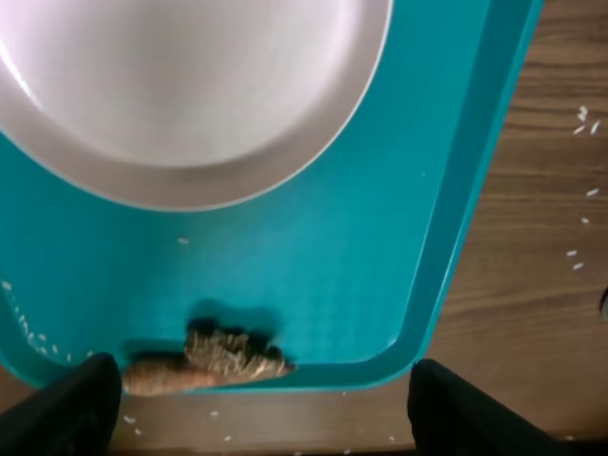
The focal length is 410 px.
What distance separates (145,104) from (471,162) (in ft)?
0.559

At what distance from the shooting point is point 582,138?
0.786ft

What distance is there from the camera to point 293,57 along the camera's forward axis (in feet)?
0.624

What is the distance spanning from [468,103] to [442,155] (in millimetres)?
30

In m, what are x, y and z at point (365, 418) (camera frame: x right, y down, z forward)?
(0.054, 0.171, 0.373)

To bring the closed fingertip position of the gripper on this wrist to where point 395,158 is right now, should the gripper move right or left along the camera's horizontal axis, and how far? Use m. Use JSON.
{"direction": "right", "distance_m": 0.060}

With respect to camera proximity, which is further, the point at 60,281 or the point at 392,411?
the point at 392,411

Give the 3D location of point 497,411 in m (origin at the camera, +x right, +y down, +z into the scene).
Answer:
(0.032, 0.030, 0.071)

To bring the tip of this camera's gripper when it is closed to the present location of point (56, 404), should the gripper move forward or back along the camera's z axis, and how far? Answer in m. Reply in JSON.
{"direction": "back", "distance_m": 0.030}

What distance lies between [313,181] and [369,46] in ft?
0.251

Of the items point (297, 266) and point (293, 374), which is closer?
point (297, 266)

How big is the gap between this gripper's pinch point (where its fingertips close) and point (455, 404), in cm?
4.1

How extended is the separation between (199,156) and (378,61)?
97 mm

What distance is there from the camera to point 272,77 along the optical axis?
194mm

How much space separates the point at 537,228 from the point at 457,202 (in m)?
0.070

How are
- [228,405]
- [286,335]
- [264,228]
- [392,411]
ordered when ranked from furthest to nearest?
[392,411] > [228,405] > [286,335] > [264,228]

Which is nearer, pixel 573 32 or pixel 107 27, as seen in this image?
pixel 107 27

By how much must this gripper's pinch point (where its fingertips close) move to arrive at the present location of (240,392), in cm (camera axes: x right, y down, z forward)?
(-4.3, 10.2, 24.2)

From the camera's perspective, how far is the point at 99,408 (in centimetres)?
8.2

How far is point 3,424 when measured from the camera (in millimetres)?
57

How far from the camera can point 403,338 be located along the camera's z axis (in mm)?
309

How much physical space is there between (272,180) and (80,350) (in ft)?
0.666

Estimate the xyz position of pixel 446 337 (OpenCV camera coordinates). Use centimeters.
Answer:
(10.7, 8.3, 32.3)

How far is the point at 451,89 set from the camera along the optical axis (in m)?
0.213

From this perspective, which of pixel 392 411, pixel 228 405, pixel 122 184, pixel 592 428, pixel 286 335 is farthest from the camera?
pixel 592 428

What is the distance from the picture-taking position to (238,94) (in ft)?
0.644

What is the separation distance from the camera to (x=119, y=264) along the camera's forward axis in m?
0.250
